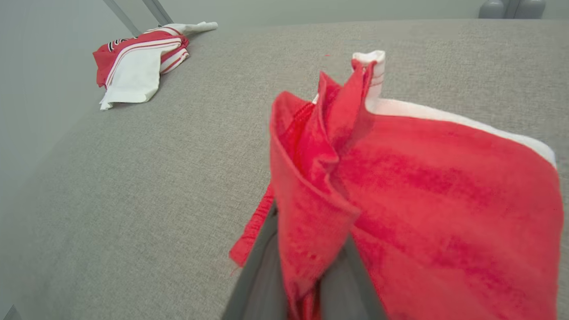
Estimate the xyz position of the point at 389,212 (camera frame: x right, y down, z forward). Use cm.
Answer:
(5.9, 2.9, 13.8)

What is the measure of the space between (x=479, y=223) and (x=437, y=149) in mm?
46

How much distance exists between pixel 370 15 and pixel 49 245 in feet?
2.307

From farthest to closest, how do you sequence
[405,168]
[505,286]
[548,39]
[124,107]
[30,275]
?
[124,107] → [30,275] → [548,39] → [405,168] → [505,286]

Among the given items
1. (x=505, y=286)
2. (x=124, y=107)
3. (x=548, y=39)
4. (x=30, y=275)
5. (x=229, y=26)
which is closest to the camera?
(x=505, y=286)

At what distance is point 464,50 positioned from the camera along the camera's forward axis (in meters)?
0.225

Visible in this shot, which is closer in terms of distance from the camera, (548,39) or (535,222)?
(535,222)

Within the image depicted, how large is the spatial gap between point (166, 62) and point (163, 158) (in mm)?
197

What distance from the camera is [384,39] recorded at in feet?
0.903

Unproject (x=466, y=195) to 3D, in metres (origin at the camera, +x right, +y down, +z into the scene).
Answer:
(0.101, 0.020, 0.134)

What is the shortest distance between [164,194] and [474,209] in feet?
0.820

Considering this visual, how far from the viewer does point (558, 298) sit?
113 millimetres

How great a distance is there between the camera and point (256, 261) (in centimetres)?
6.7

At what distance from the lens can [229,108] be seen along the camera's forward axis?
0.284 m

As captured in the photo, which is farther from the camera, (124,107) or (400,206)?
(124,107)

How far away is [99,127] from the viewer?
38.6cm

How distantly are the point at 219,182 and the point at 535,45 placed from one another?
310 mm

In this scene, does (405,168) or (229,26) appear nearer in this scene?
(405,168)

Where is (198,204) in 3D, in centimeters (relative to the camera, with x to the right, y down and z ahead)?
(-7.6, 4.0, 22.6)

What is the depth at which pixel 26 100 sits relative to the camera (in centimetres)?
64.7

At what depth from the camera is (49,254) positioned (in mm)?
282

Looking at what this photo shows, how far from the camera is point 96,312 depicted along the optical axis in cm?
21.9

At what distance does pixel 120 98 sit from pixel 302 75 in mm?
280
